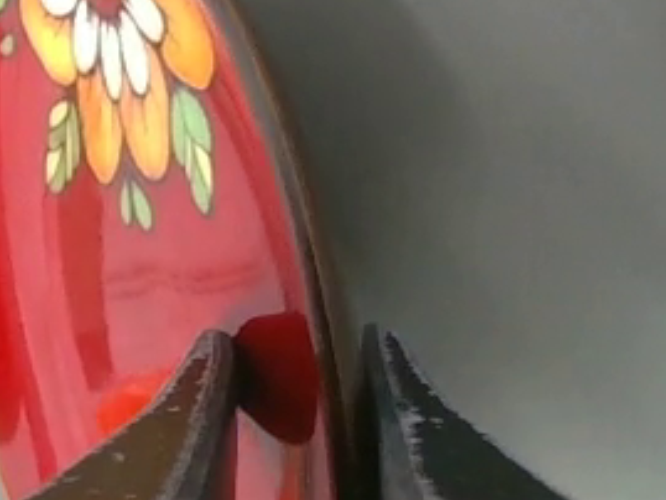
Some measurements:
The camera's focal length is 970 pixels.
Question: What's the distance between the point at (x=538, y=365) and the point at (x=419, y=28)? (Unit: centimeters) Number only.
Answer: 5.9

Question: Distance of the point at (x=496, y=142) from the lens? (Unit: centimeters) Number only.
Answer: 15.6

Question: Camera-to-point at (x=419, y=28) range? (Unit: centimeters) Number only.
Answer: 15.8

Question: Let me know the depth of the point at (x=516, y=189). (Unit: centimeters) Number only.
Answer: 15.6

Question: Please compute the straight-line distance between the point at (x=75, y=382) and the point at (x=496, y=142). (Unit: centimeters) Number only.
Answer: 10.1

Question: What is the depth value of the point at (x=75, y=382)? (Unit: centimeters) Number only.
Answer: 20.0

